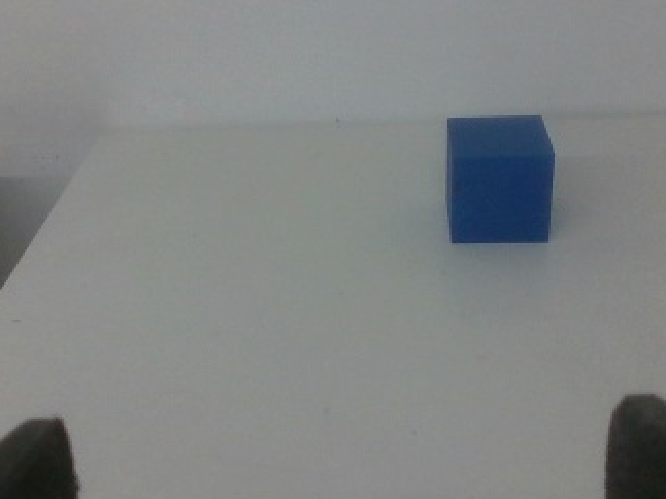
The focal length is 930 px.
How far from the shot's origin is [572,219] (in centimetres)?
50.3

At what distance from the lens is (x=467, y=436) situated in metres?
0.360

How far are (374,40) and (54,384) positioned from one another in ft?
1.022

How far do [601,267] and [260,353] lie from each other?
17.4 centimetres

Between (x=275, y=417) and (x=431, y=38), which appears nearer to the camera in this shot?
(x=275, y=417)

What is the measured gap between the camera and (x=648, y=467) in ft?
0.343

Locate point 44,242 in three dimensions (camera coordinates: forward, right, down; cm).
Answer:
(51.2, -15.8, -0.4)

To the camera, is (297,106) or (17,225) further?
(17,225)

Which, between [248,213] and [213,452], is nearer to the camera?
[213,452]

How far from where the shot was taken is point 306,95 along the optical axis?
0.620 meters

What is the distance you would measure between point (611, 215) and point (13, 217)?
1.387 feet

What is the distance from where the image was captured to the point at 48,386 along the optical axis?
400 mm

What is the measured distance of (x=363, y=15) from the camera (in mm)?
590

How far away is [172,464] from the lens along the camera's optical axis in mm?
355

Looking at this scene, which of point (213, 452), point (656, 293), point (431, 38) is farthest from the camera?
point (431, 38)

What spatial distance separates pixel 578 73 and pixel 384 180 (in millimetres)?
154

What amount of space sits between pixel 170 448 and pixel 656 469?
284mm

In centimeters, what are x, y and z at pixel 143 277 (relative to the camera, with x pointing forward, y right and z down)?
(47.5, -9.7, 1.4)

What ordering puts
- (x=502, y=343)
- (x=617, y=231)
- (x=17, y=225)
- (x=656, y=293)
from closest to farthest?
(x=502, y=343) → (x=656, y=293) → (x=617, y=231) → (x=17, y=225)

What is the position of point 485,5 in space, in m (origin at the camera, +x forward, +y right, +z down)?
(0.582, 0.095, -0.152)

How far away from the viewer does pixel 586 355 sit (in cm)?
40.0

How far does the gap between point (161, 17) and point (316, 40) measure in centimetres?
10.0

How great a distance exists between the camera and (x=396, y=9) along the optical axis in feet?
1.925
